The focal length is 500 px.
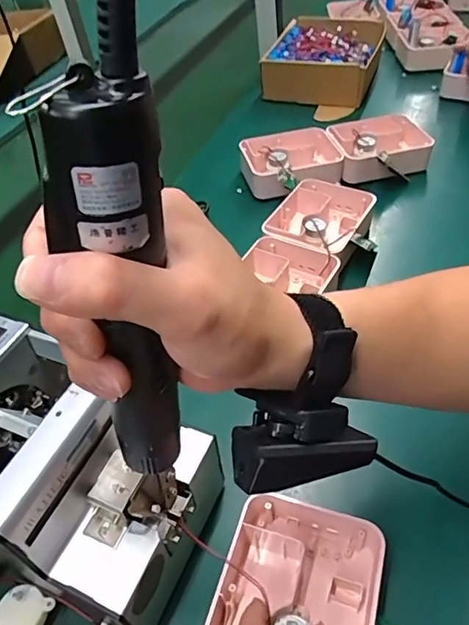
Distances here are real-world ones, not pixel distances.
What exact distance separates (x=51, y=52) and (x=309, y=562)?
1.175 metres

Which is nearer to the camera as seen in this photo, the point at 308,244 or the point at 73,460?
the point at 73,460

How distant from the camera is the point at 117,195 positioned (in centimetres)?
16.5

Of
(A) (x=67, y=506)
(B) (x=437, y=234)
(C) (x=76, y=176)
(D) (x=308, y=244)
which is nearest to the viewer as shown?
(C) (x=76, y=176)

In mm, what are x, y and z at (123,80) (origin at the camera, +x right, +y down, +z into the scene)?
(-34, -72, 155)

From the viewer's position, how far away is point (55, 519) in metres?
0.323

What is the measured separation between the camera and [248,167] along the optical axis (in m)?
0.687

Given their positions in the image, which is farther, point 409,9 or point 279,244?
point 409,9

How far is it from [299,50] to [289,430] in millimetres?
784

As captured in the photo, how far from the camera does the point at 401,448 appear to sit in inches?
16.08

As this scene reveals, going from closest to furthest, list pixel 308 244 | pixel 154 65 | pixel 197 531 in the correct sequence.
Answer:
pixel 197 531 < pixel 308 244 < pixel 154 65

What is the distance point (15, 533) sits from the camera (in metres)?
0.268

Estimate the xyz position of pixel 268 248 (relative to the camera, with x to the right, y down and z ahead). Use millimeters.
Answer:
(38, -72, 566)

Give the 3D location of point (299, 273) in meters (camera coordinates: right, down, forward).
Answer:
(0.074, -0.045, 0.569)

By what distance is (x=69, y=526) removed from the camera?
1.074ft

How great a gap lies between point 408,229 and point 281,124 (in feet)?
1.170

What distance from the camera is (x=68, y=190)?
0.164 meters

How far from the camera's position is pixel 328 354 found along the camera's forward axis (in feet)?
0.757

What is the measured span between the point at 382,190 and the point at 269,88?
318 mm

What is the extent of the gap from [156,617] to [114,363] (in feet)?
0.765

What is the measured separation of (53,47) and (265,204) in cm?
74.9

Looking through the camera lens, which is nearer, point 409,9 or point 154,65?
point 409,9

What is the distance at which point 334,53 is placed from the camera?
83.7 centimetres
